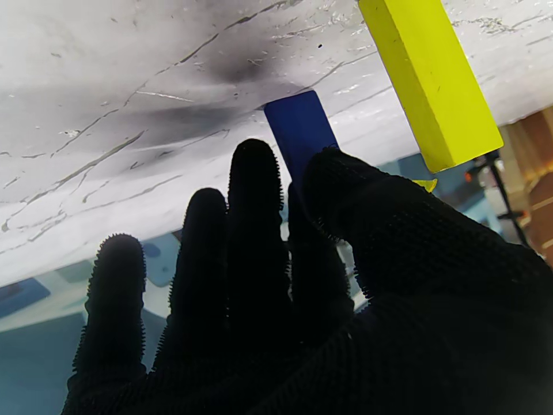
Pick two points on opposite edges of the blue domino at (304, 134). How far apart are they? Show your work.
Actual span ≈ 2.0 cm
Edges: (278, 146), (329, 125)
Apparent span = √((329 − 278)² + (146 − 125)²) = 55 px
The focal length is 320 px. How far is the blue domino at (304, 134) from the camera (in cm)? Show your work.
Depth = focal length × actual span ÷ apparent span = 320 × 2.0 ÷ 55 = 11.6 cm
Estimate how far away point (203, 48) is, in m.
0.071
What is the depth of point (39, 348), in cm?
41.8
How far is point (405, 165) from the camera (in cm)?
77.4
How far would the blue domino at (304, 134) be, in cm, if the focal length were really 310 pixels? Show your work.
Depth = focal length × actual span ÷ apparent span = 310 × 2.0 ÷ 55 = 11.3 cm
